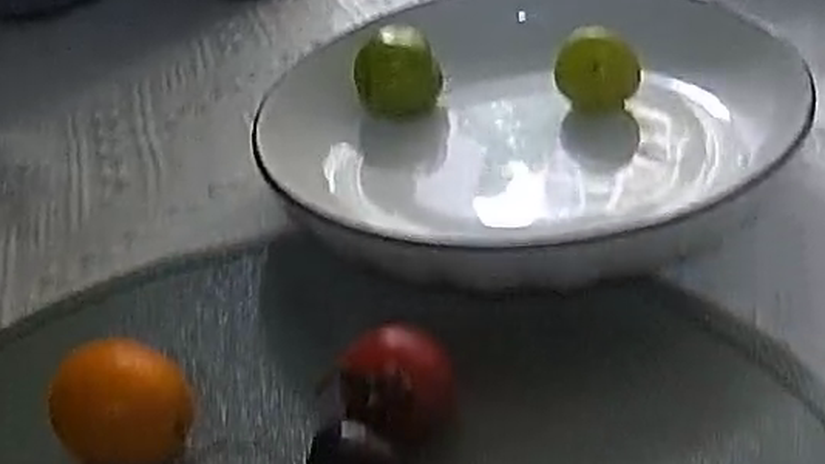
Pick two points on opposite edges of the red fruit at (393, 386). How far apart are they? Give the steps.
Real size ≈ 2.6 cm
Edges: (340, 386), (454, 386)
Size in pixels = 454 - 340 = 114 px
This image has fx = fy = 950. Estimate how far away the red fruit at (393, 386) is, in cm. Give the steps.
Depth = focal length × real size / size in pixels = 950 × 2.6 / 114 = 21.7 cm
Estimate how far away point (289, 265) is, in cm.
28.9
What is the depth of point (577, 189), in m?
0.290
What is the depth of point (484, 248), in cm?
23.0
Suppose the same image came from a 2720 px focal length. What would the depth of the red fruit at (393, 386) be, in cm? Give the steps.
Depth = focal length × real size / size in pixels = 2720 × 2.6 / 114 = 62.0 cm
